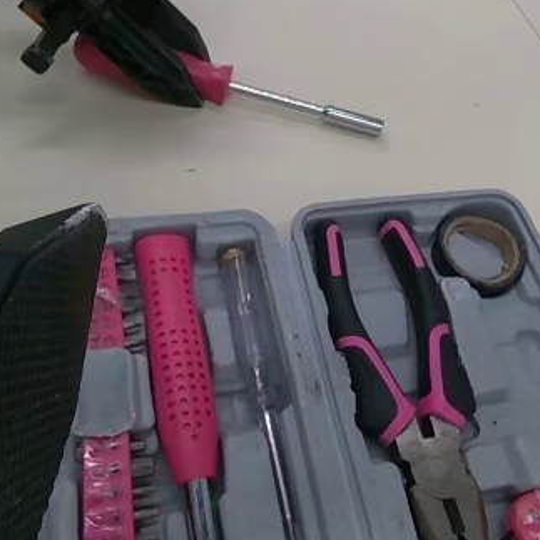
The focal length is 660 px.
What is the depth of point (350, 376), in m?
0.26
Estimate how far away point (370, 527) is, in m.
0.23
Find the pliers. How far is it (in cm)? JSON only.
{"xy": [422, 430], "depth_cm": 25.4}
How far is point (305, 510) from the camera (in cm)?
22.5
